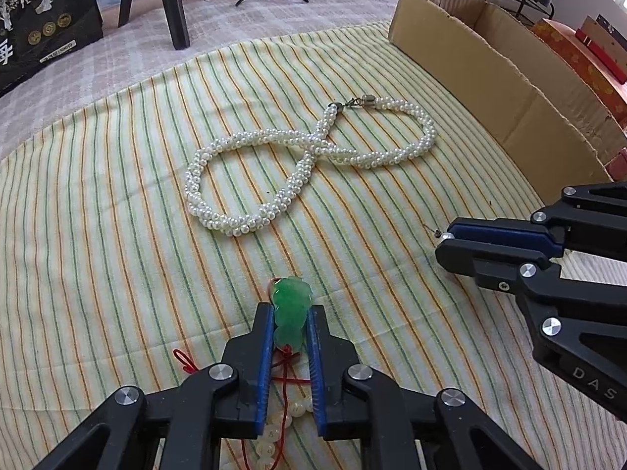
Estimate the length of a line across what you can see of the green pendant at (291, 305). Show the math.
Actual size ≈ 3.2 cm
Opposite edges: (289, 277), (295, 352)
Apparent size = √((295 − 289)² + (352 − 277)²) = 75 px
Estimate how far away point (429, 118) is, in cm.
18.1
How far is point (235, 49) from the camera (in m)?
0.207
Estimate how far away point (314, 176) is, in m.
0.161
